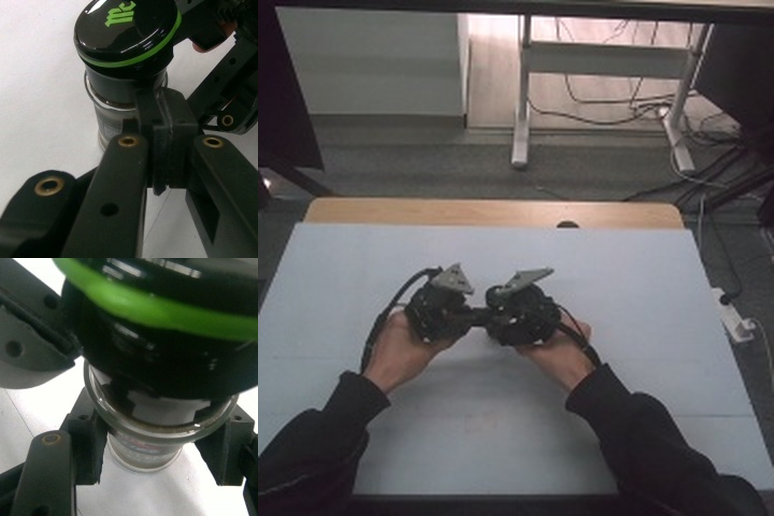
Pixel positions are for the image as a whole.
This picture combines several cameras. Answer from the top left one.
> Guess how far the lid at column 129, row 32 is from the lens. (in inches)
3.3 in.
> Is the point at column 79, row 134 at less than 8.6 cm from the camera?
No.
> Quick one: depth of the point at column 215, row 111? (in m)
0.109 m.
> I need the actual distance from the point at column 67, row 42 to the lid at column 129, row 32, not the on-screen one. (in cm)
16.6 cm.
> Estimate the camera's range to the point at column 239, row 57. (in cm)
10.0 cm.
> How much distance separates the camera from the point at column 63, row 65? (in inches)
8.6 in.
